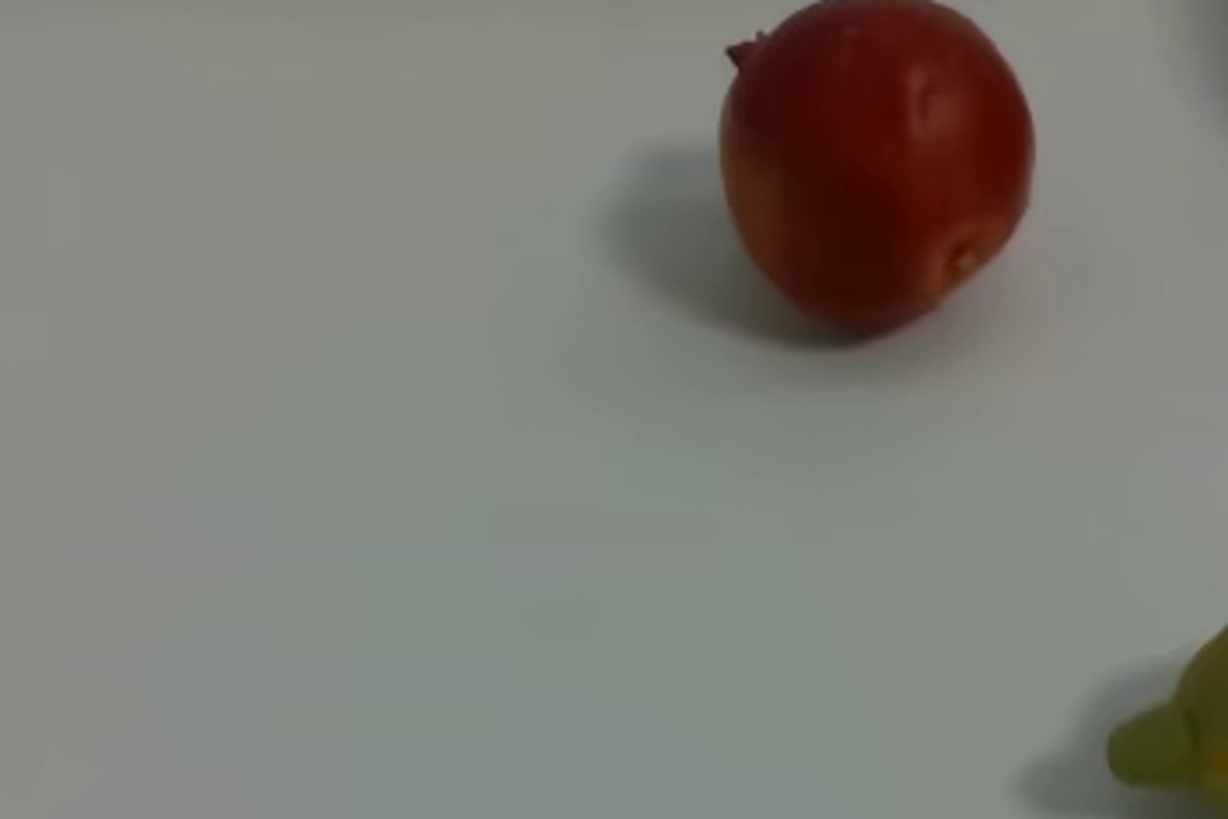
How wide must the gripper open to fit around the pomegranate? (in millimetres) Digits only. 66
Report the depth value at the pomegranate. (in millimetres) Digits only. 431
